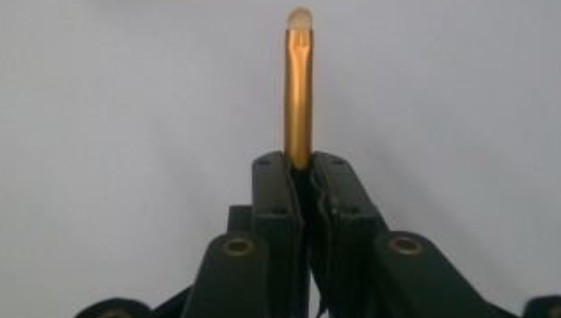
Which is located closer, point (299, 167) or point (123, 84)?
point (299, 167)

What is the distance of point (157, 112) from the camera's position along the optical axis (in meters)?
0.191

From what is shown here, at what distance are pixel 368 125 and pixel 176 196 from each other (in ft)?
0.318

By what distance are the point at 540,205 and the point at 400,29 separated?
107mm

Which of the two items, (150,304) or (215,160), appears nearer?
(150,304)

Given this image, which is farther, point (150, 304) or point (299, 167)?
point (150, 304)

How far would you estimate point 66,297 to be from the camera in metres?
0.163

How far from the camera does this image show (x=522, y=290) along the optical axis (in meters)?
0.163

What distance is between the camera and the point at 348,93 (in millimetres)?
194

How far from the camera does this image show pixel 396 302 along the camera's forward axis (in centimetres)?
6.1

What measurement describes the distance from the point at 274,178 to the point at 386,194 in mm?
100

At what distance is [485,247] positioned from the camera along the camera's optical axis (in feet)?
0.554

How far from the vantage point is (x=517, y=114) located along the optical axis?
18.9 cm

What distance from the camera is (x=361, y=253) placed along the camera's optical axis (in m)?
0.076

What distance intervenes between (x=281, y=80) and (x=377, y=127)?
5.3 cm

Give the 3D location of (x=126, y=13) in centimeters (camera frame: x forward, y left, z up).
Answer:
(21.1, 8.6, 8.1)

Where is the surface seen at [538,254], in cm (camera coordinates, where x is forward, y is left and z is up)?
(16.8, -11.0, -4.1)

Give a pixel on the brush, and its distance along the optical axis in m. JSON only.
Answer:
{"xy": [297, 87], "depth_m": 0.094}
